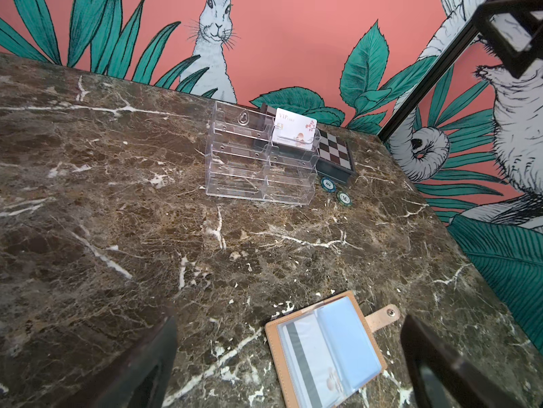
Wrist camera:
Query: What's the depth of the white credit card at (294, 132) in this frame?
Options: 70.8 centimeters | 116.8 centimeters | 43.0 centimeters | 26.0 centimeters
Result: 43.0 centimeters
Query: Length of the white credit card at (294, 132)?
Options: 14.9 centimeters | 8.3 centimeters
Result: 8.3 centimeters
